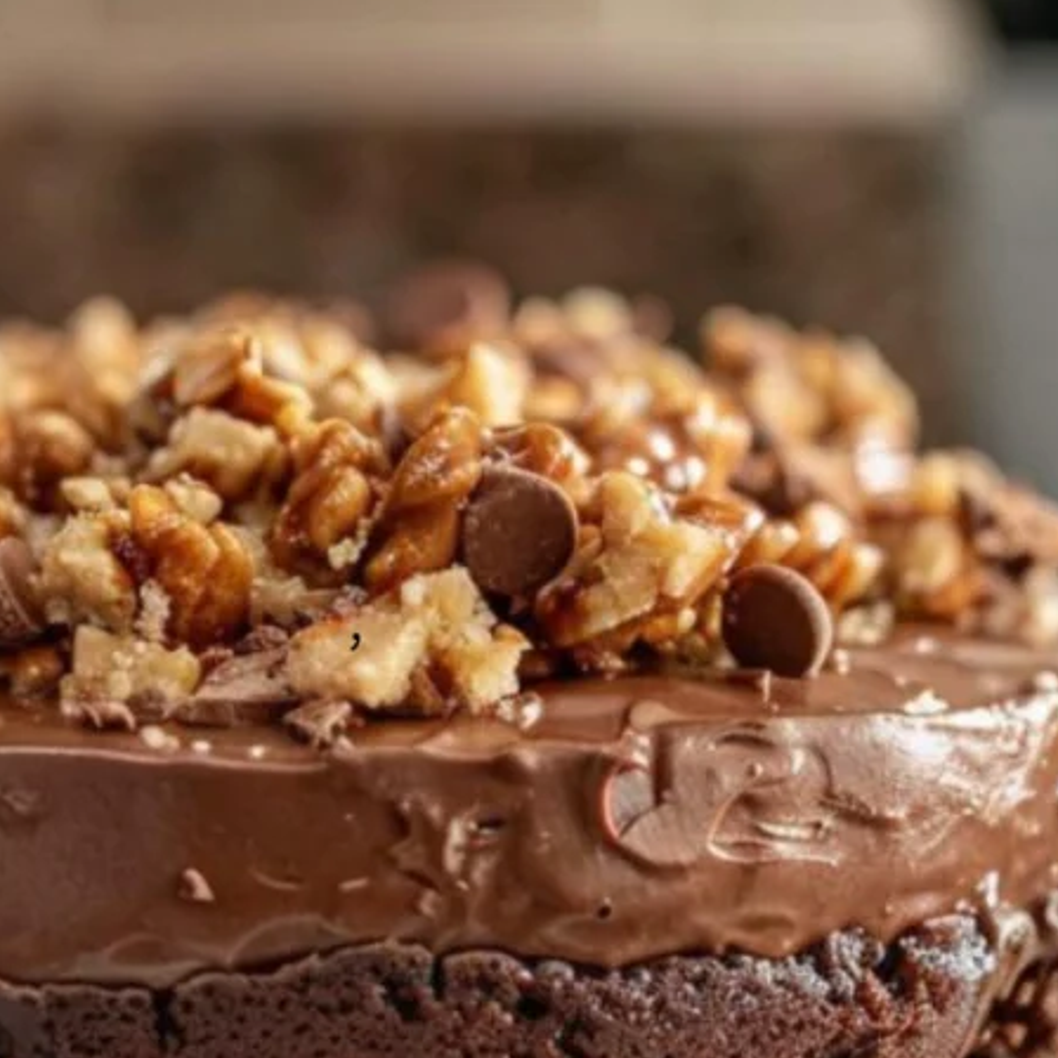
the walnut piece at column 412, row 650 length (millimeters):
27
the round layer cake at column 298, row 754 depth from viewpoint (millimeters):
529
